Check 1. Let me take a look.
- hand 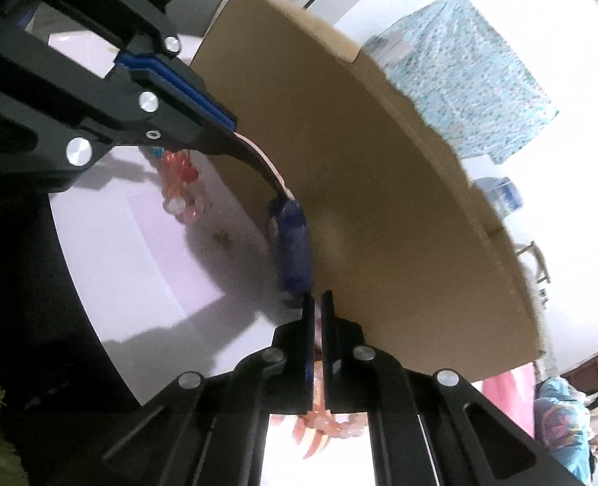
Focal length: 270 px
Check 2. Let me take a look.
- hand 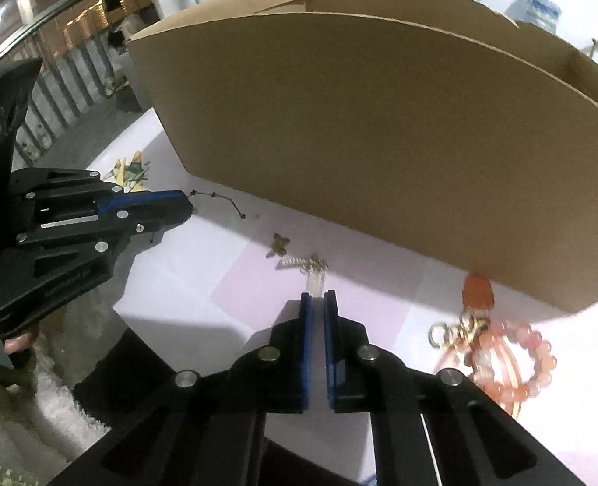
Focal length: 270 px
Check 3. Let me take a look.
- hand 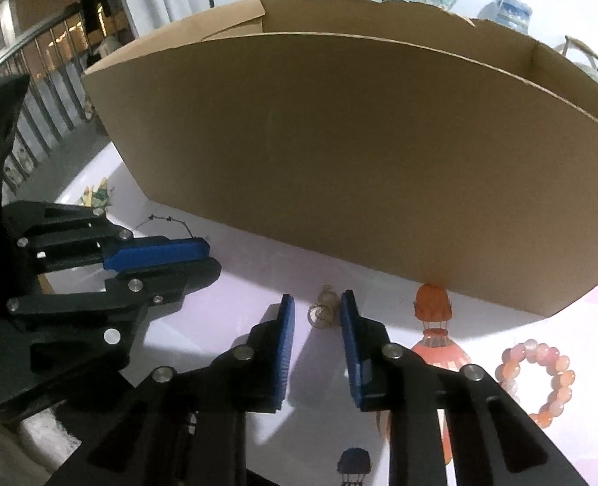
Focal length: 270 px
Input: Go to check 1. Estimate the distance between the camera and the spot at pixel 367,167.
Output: 121mm
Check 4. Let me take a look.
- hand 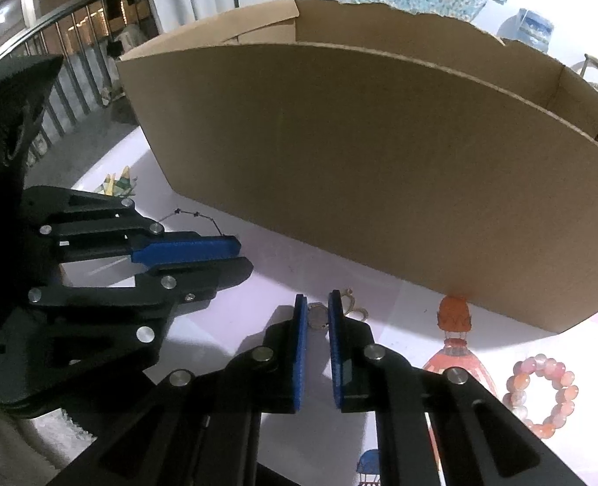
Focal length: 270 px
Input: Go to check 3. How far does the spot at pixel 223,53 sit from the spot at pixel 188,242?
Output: 102mm
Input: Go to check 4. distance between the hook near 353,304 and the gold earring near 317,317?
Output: 20mm
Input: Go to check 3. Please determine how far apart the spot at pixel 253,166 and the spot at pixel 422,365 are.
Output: 95mm
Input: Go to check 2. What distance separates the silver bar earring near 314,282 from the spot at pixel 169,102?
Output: 127mm
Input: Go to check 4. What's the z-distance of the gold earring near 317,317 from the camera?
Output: 132mm
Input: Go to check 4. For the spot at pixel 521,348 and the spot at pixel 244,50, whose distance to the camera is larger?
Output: The spot at pixel 521,348
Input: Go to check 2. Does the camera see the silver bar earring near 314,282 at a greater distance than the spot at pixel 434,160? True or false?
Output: True
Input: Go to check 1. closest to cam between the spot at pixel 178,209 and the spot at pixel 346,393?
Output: The spot at pixel 346,393
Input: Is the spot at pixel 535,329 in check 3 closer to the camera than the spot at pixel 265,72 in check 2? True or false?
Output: False
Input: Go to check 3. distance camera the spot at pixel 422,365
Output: 69mm
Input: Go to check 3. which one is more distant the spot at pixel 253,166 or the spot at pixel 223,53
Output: The spot at pixel 253,166
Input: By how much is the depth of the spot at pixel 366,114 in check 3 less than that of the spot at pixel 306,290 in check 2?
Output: 69mm
